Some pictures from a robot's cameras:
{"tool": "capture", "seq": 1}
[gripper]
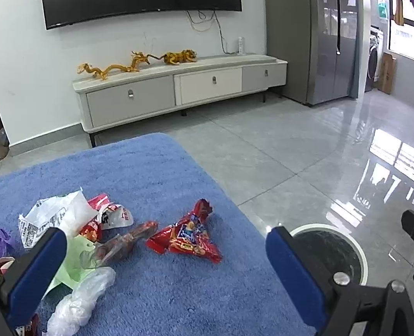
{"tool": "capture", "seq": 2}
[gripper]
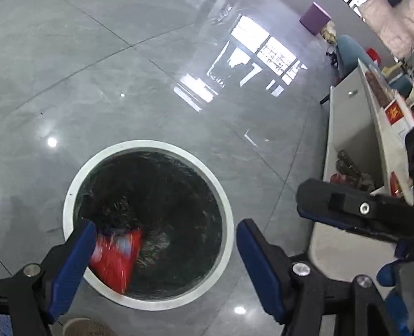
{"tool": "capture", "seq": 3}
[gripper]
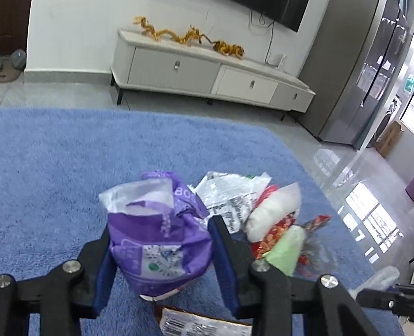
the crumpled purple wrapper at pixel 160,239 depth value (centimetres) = 8.9
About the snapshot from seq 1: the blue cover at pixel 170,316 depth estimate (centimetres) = 21.2
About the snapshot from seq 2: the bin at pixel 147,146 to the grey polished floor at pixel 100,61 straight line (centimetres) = 57.4
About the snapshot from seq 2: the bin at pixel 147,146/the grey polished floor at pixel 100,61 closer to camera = bin
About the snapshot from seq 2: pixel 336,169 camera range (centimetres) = 88.2
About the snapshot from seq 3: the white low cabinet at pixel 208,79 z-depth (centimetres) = 152.4
